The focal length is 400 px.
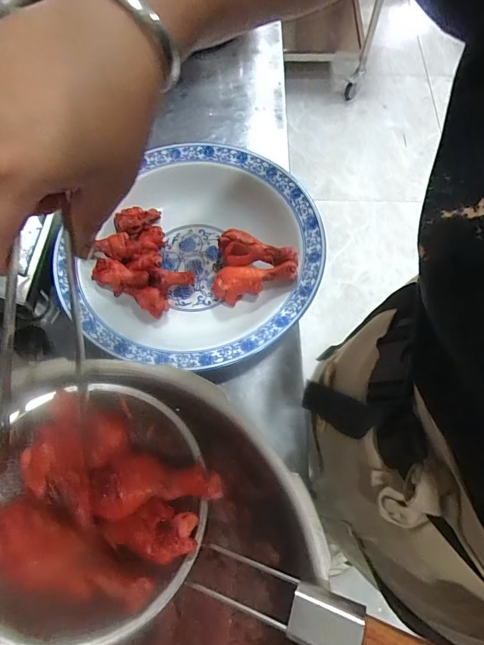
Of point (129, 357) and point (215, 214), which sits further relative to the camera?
point (215, 214)

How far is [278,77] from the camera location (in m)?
0.75

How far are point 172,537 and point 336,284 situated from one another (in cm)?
136.3

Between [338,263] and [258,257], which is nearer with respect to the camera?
[258,257]

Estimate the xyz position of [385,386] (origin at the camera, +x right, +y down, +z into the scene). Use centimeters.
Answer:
(10.5, 4.6, 28.8)

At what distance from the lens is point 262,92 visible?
77.6 cm

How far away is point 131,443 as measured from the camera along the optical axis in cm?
33.5

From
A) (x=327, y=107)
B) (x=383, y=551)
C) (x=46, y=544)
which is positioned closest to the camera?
(x=46, y=544)

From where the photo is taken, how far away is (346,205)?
5.492ft

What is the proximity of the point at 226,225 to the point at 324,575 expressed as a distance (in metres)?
0.47

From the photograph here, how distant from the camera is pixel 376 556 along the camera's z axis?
32.0 centimetres

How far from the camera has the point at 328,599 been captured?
23.6cm

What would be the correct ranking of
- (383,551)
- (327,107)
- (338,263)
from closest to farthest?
1. (383,551)
2. (338,263)
3. (327,107)

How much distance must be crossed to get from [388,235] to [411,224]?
13.0 centimetres

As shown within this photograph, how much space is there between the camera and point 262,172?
57.2cm

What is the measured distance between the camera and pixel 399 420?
0.28 m

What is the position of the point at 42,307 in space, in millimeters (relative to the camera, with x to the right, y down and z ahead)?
(-288, -21, 571)

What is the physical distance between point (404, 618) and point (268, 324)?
30.2 centimetres

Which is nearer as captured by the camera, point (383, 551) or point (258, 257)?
point (383, 551)

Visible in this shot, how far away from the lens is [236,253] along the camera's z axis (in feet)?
1.75

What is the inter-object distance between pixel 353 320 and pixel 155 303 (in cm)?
109.2

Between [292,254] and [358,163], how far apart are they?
1.62 m

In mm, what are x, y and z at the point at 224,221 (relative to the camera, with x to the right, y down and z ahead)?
(-27, -153, 598)
